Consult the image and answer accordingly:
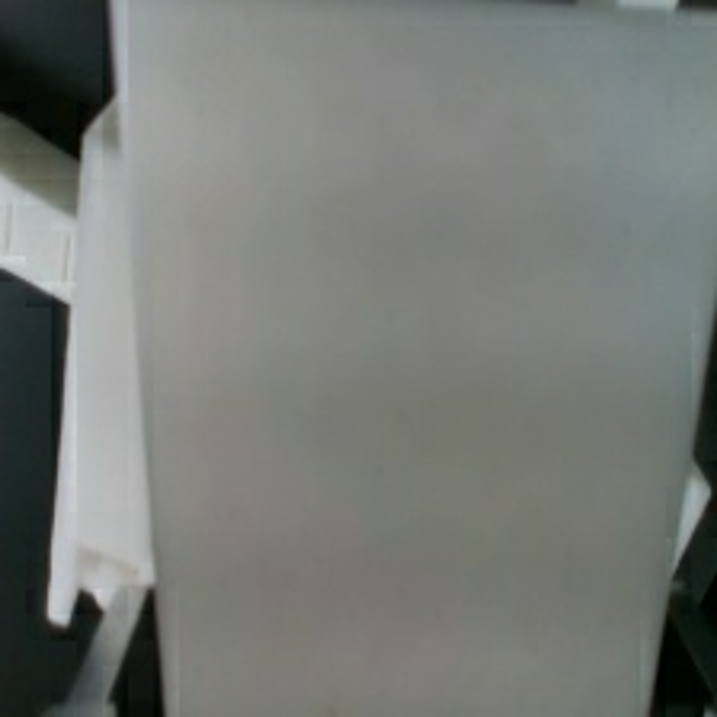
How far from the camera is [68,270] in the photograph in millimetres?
194

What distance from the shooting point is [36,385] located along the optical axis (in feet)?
0.755

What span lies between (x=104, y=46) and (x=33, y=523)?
0.457 feet

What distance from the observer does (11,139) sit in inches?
7.72

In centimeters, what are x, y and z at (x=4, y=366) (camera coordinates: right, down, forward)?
(-16.1, 0.3, 22.6)

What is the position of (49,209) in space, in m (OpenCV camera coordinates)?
(-0.116, -0.030, 0.187)

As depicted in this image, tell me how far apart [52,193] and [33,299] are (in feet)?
0.141

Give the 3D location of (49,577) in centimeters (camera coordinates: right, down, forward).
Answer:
(-15.9, 6.4, 25.7)

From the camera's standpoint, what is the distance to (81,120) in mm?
204

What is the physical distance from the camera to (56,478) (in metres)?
0.243

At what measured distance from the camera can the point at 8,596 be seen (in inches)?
10.19

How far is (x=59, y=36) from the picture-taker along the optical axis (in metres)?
0.196

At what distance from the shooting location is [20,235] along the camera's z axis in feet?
0.613

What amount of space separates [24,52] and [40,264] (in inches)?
1.90

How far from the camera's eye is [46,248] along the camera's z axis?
190 millimetres
